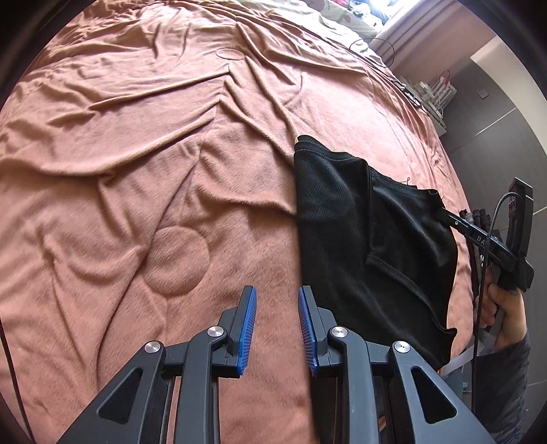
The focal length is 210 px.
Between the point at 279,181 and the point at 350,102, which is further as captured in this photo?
the point at 350,102

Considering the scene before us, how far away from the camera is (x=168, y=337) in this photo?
4.69 inches

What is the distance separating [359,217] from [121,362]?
24.1cm

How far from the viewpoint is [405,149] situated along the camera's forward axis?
1.228ft

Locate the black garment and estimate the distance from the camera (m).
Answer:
(359, 239), 0.194 m

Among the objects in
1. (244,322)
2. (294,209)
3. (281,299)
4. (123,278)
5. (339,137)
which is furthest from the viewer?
(339,137)

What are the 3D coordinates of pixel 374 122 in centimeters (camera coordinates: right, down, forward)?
(20.6, -23.9, 35.4)

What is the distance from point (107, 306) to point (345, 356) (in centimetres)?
14.5

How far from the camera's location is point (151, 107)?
169 millimetres

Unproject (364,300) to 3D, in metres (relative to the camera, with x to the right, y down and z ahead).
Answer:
(0.085, 0.059, 0.181)

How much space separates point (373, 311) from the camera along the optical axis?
179 mm

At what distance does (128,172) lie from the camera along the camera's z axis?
13.9cm

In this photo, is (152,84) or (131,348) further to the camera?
(152,84)

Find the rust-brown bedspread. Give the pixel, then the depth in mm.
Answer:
(137,154), 141 mm

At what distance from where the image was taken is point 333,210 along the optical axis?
188 mm

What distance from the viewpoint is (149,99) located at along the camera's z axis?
171mm

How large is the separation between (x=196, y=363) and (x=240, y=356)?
0.02 metres

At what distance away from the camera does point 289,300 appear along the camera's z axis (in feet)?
0.54

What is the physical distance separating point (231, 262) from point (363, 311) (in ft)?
0.42
